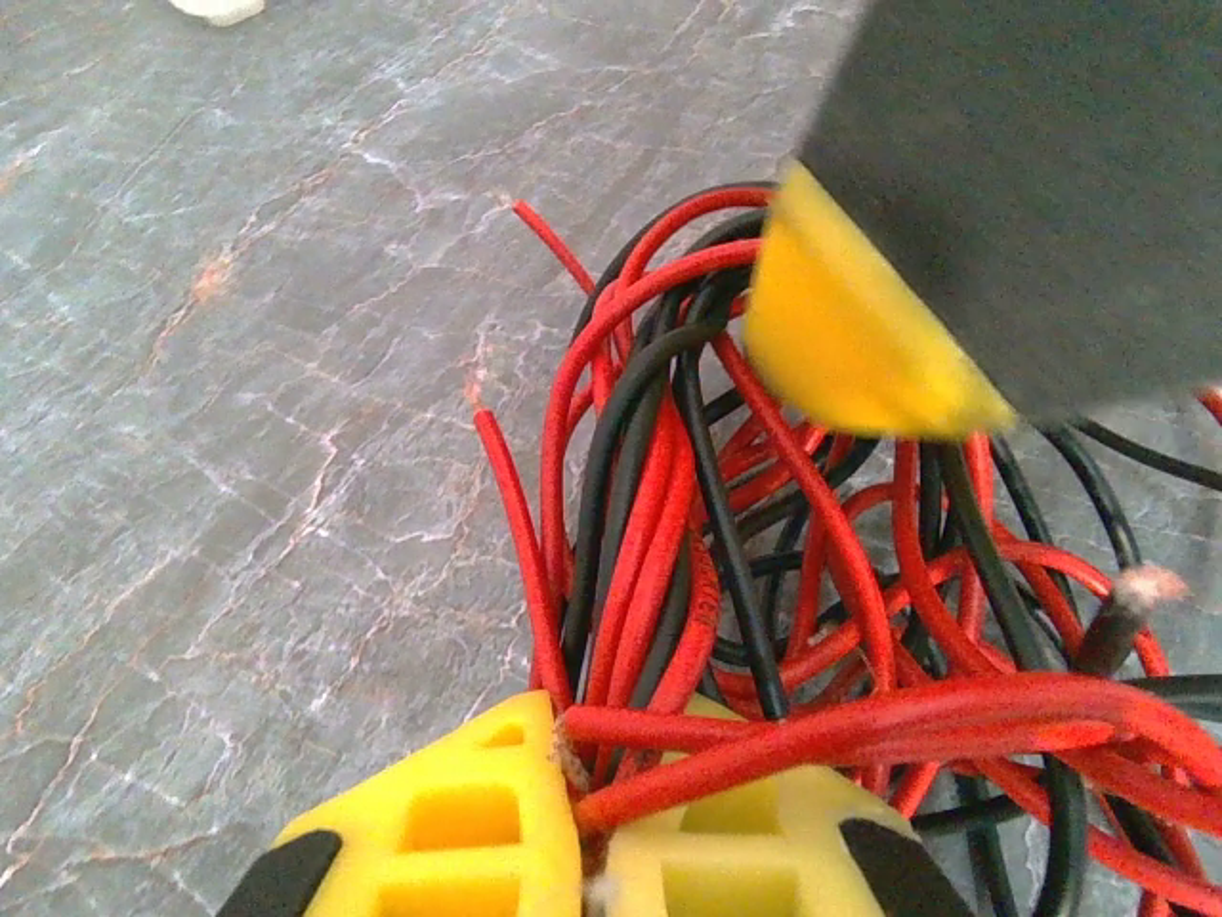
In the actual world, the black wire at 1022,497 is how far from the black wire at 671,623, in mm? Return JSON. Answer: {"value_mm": 90}
